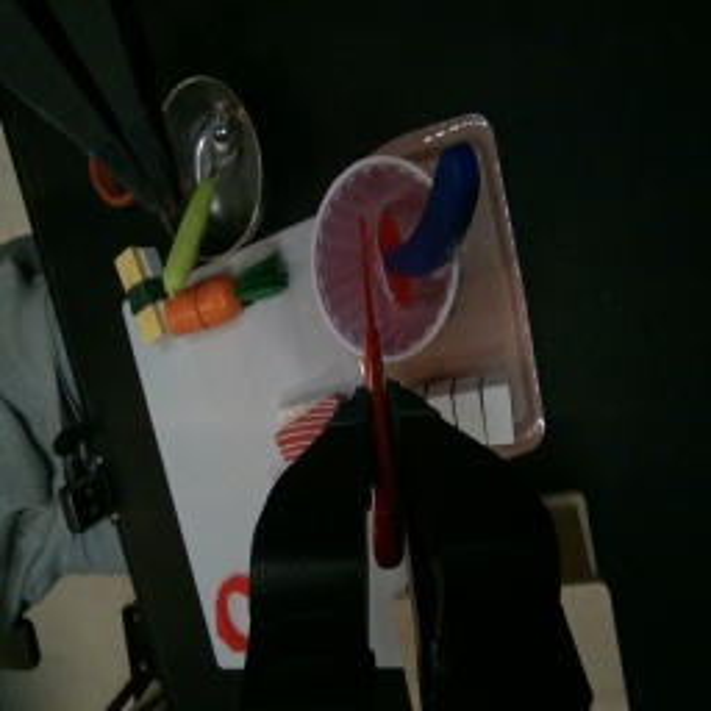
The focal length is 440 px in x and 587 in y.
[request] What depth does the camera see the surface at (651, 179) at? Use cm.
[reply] 32.8cm.
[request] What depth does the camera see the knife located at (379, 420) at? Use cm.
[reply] 12.1cm.
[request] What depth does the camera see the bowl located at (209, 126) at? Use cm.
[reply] 42.1cm.
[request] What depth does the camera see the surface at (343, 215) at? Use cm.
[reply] 32.4cm.
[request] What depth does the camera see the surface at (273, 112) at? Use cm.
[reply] 41.6cm.
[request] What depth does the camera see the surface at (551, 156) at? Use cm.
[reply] 34.8cm.
